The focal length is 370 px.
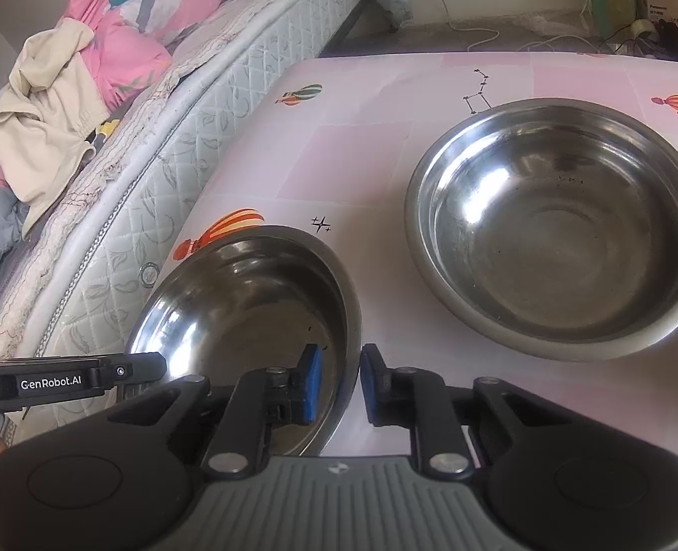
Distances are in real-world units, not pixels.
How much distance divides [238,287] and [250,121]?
27.6cm

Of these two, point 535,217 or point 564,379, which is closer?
point 564,379

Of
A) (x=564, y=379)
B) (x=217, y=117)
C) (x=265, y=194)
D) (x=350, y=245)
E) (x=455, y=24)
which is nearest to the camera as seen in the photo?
(x=564, y=379)

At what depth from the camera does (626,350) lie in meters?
0.114

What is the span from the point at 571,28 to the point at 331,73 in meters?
1.270

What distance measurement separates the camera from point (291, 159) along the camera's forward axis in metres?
0.334

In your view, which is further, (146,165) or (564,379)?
(146,165)

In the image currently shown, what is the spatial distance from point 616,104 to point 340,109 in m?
0.265

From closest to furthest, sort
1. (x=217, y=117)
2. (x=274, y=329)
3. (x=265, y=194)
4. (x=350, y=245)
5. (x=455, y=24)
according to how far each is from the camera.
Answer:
1. (x=274, y=329)
2. (x=350, y=245)
3. (x=265, y=194)
4. (x=217, y=117)
5. (x=455, y=24)

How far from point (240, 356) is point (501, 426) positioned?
160mm

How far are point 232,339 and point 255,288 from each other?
0.108ft

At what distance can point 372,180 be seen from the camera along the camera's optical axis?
28.3 cm

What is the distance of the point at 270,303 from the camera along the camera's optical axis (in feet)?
0.680

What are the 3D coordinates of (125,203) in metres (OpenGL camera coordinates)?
(-0.342, 0.113, -0.525)

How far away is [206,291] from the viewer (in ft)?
0.699

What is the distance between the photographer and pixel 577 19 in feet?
3.255

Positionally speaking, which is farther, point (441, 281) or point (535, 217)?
point (535, 217)

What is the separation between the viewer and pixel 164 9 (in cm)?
73.7

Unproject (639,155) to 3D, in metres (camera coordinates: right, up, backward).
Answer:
(0.175, 0.068, -0.158)

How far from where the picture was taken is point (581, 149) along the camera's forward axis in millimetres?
187

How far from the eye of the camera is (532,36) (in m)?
1.071

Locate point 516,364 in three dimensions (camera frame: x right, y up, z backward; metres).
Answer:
(0.089, -0.045, -0.171)

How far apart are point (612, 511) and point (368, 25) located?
184.0 centimetres
